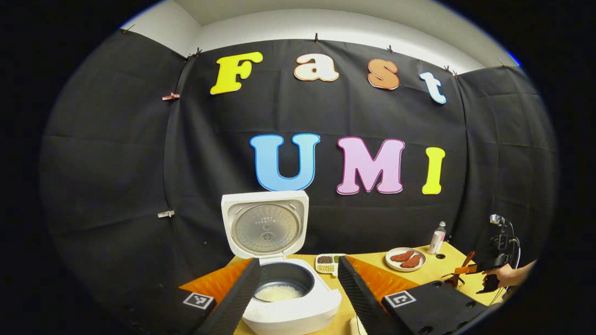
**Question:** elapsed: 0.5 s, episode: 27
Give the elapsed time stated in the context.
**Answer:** 0.5 s

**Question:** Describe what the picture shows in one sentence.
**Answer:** A fisheye view shows a gripper's two jaws in front of an open rice cooker on a table, with a plate of food and a bottle to the right and colourful letters spelling "Fast UMI" on a black curtain behind.

**Question:** Find the depth of the rice cooker near (294, 303).
**Answer:** 24.7 cm

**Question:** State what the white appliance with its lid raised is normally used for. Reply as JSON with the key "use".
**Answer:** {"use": "cooking rice"}

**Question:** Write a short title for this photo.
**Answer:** Robot Gripper at a Kitchen Table

**Question:** In the actual world, the spot at pixel (160, 173) is how far from the rice cooker near (294, 303)?
**Answer:** 91.5 cm

